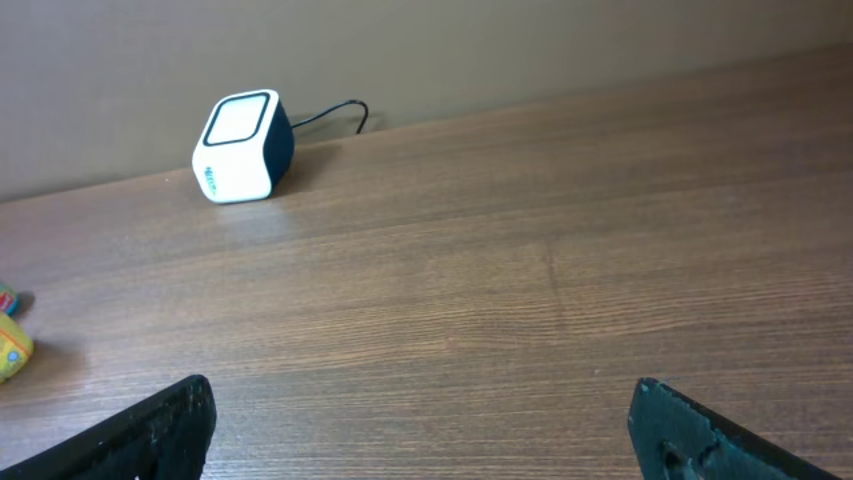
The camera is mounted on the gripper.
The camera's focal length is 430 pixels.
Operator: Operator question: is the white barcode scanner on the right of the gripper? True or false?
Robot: false
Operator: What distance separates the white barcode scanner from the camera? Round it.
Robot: 47cm
